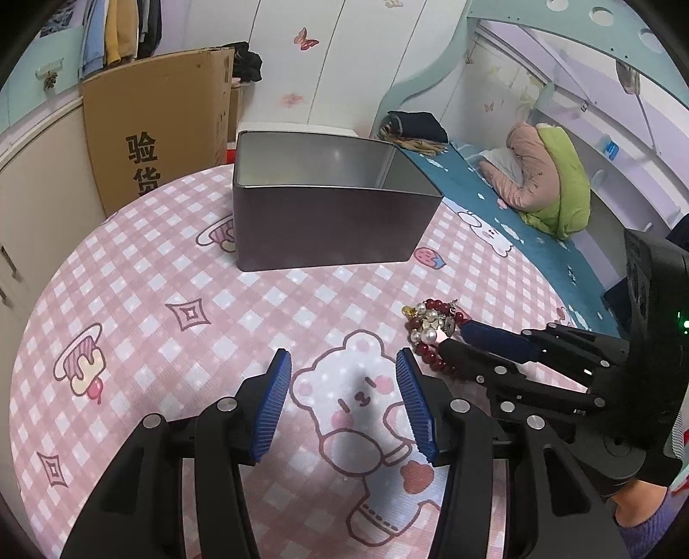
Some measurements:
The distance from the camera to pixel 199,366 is thirteen centimetres.
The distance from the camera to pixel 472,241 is twenty-eight centimetres.
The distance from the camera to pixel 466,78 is one hundred thirteen centimetres.
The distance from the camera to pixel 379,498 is eleven centimetres.
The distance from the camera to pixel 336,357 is sixteen centimetres.
